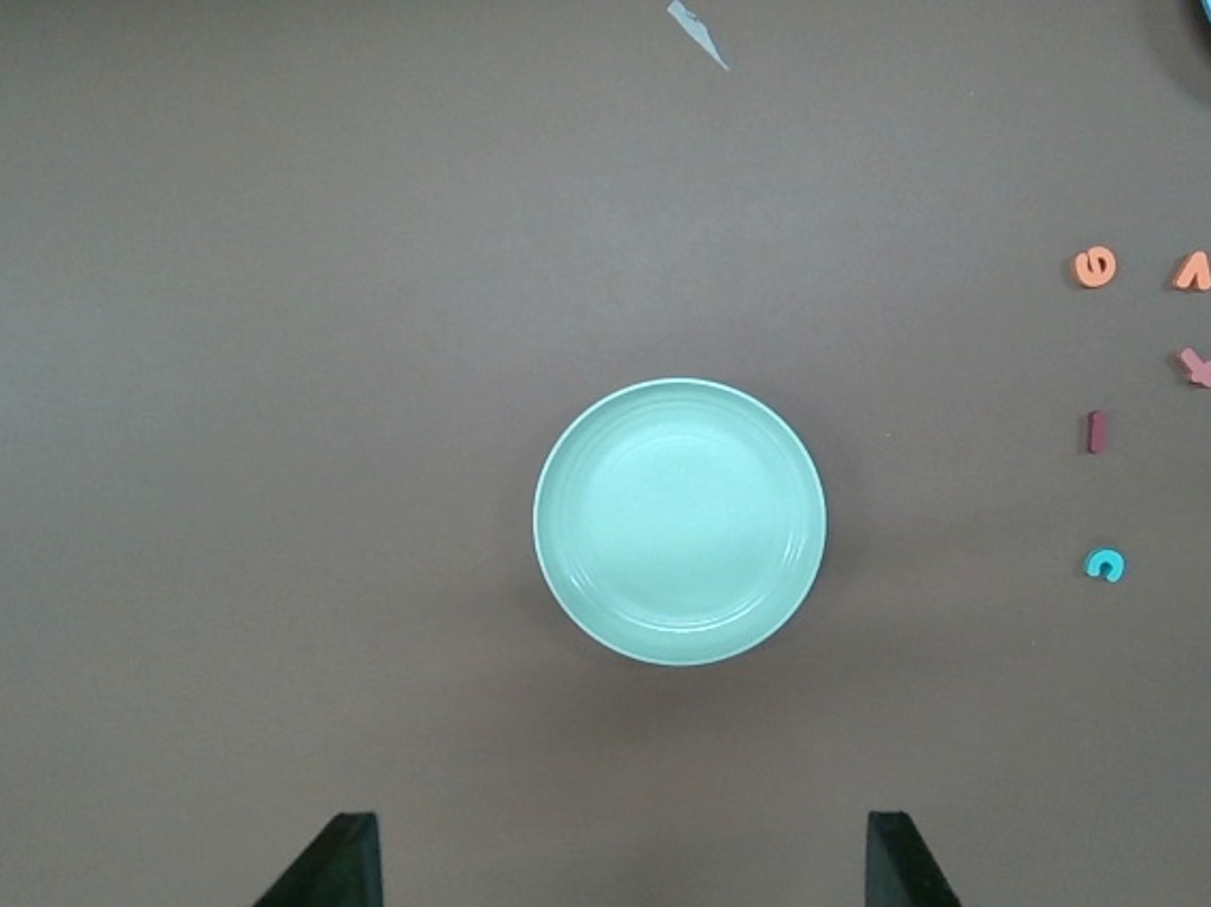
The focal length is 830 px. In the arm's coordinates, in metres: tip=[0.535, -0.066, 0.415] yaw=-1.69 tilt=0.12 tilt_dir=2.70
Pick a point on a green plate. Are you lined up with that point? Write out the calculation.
Green plate: at (678, 500)
Going straight down, the gripper lands at: (685, 489)
Offset right in the picture ≈ -0.004 m
Offset up in the picture ≈ -0.008 m
Picture right, in the arm's axes = (cos(yaw), sin(yaw)) = (cos(-1.69), sin(-1.69)) = (-0.119, -0.993)
Picture up, in the arm's axes = (-sin(yaw), cos(yaw)) = (0.993, -0.119)
Move = offset right × picture right + offset up × picture up = -0.004 × (-0.119, -0.993) + (-0.008) × (0.993, -0.119) = (-0.007, 0.005) m
Goal = tip + move = (0.535, -0.066) + (-0.007, 0.005) = (0.528, -0.061) m
Length of the move = √((-0.007)² + 0.005²) = 0.009 m
Lined up (within 0.02 m)? 0.009 < 0.02, so yes
